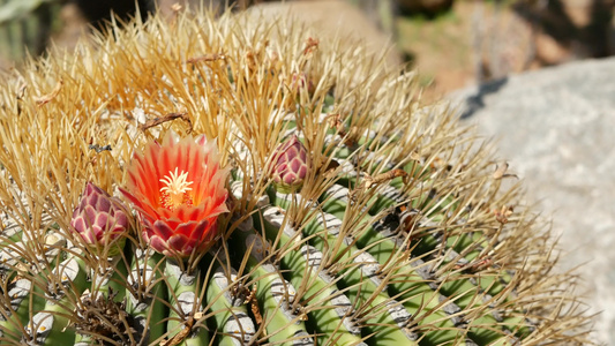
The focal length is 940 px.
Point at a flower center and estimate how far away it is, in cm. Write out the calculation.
Position in the image: (175, 190)
Edge pixels: (172, 209), (177, 168)
Apparent size = sqrt((177 - 172)^2 + (209 - 168)^2) = 41 px
Actual size: about 2.0 cm
Distance = focal length * actual size / apparent size = 940 * 2.0 / 41 = 45.9 cm
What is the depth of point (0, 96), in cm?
60.1
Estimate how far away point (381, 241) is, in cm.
49.1
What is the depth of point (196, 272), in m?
0.463
